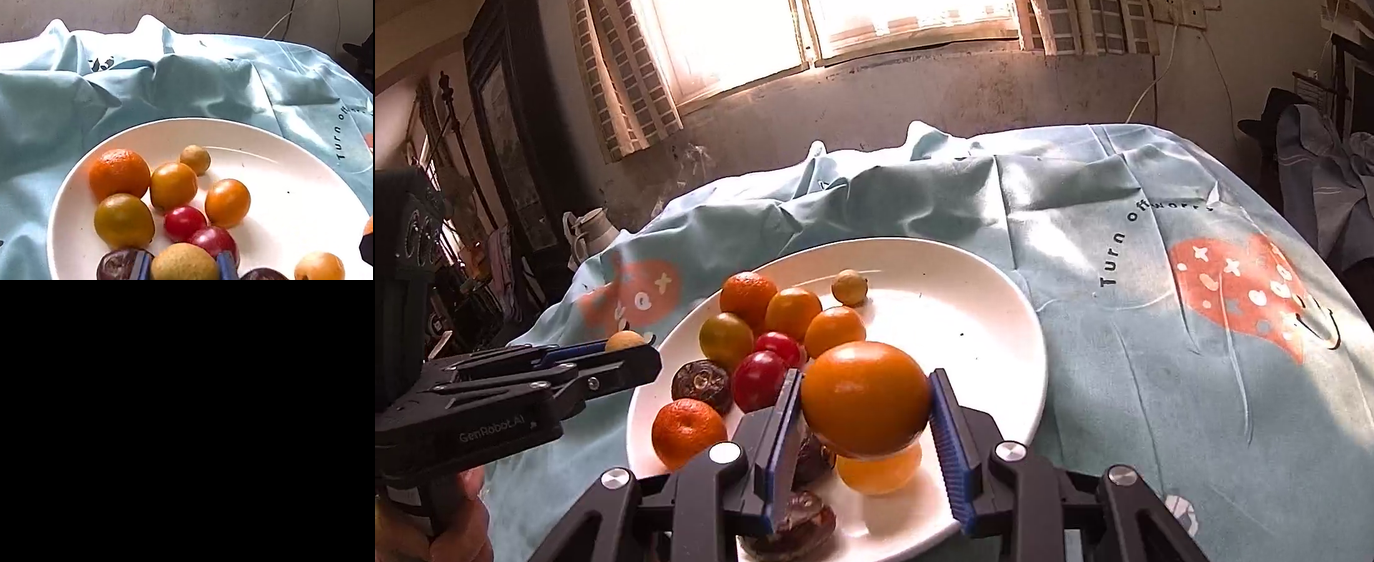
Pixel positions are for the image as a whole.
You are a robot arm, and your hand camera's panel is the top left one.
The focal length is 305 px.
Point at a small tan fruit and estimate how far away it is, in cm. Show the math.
Pixel: (184, 274)
Edges: (150, 270), (219, 278)
Size in pixels = sqrt((219 - 150)**2 + (278 - 270)**2) = 69 px
True size ~ 2.6 cm
Depth = focal length * true size / size in pixels = 305 * 2.6 / 69 = 11.5 cm
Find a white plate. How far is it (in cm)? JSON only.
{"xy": [64, 224], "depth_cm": 19.3}
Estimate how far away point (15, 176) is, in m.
0.240
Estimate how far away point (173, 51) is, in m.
0.450
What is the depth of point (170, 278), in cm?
10.6
